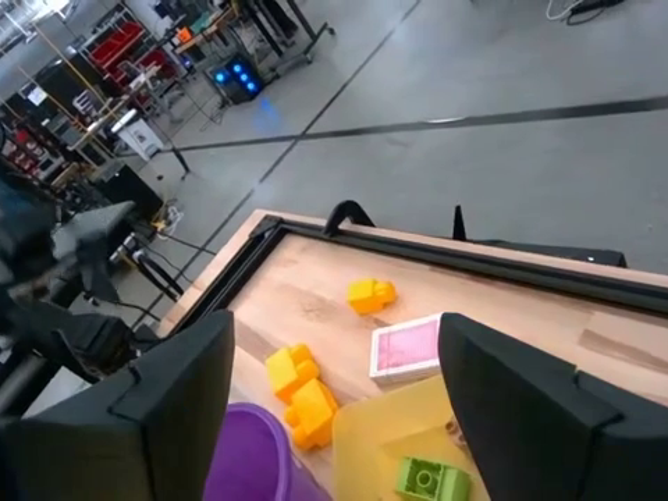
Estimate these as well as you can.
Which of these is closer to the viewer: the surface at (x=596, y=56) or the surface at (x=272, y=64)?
the surface at (x=596, y=56)
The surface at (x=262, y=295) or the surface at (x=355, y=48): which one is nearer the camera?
the surface at (x=262, y=295)
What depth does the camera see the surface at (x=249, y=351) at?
about 0.69 meters
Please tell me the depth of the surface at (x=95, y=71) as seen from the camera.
about 4.70 meters
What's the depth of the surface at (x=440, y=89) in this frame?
about 2.75 meters
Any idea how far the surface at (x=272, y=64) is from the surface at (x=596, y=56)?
about 3.60 meters
